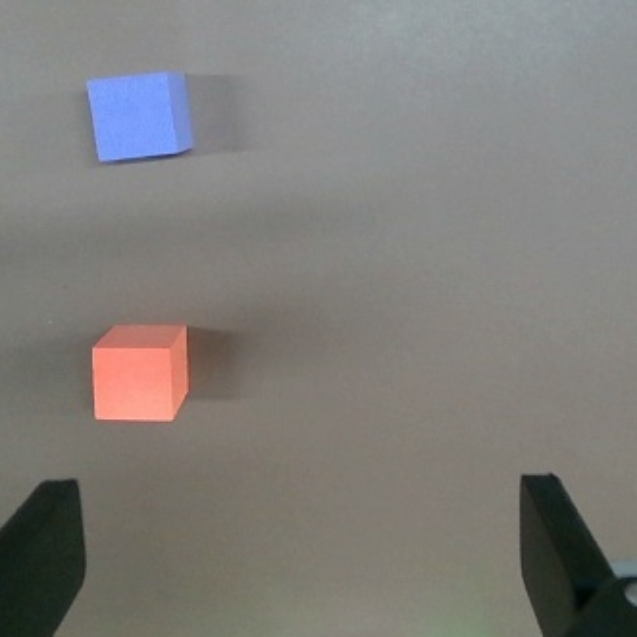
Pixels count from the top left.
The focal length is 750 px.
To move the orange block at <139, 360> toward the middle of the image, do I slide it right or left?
Right.

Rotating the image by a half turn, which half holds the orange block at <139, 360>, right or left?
Right.

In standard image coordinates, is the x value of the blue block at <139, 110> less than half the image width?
Yes.

